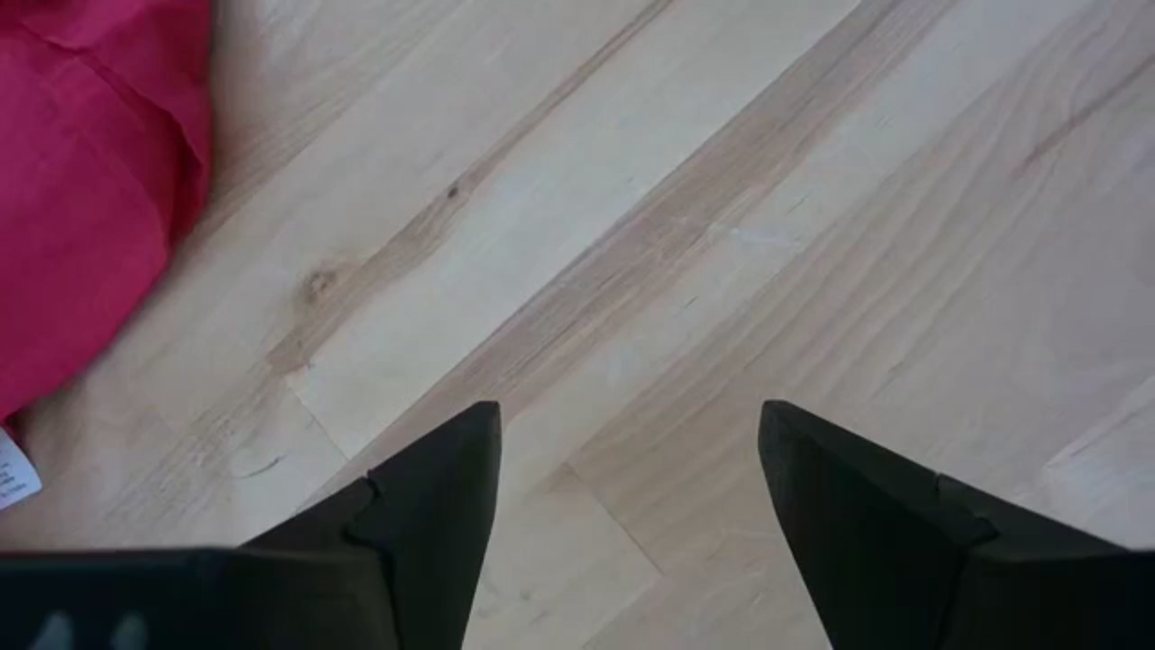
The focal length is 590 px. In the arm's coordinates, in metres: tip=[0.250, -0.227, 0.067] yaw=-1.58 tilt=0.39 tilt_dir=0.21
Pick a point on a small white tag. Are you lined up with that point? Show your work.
Small white tag: at (18, 472)
Going straight down, the gripper lands at: (637, 398)
Offset right in the image: about -0.224 m
Offset up in the image: about -0.029 m
Image right, in the arm's axes = (cos(yaw), sin(yaw)) = (cos(-1.58), sin(-1.58)) = (-0.009, -1.000)
Image up, in the arm's axes = (-sin(yaw), cos(yaw)) = (1.000, -0.009)
Move = offset right * image right + offset up * image up = -0.224 * (-0.009, -1.000) + (-0.029) * (1.000, -0.009) = (-0.027, 0.224) m
Target = tip + move = (0.250, -0.227) + (-0.027, 0.224) = (0.223, -0.003) m
Length of the move = sqrt((-0.027)^2 + 0.224^2) = 0.226 m
Lined up (within 0.02 m)? 0.226 >= 0.02, so no
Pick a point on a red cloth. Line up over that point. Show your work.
Red cloth: at (105, 111)
Going straight down, the gripper lands at: (637, 398)
Offset right in the image: about -0.163 m
Offset up in the image: about 0.089 m
Image right, in the arm's axes = (cos(yaw), sin(yaw)) = (cos(-1.58), sin(-1.58)) = (-0.009, -1.000)
Image up, in the arm's axes = (-sin(yaw), cos(yaw)) = (1.000, -0.009)
Move = offset right * image right + offset up * image up = -0.163 * (-0.009, -1.000) + 0.089 * (1.000, -0.009) = (0.090, 0.162) m
Target = tip + move = (0.250, -0.227) + (0.090, 0.162) = (0.340, -0.065) m
Length of the move = sqrt(0.090^2 + 0.162^2) = 0.185 m
Lined up already (within 0.02 m)? 0.185 >= 0.02, so no
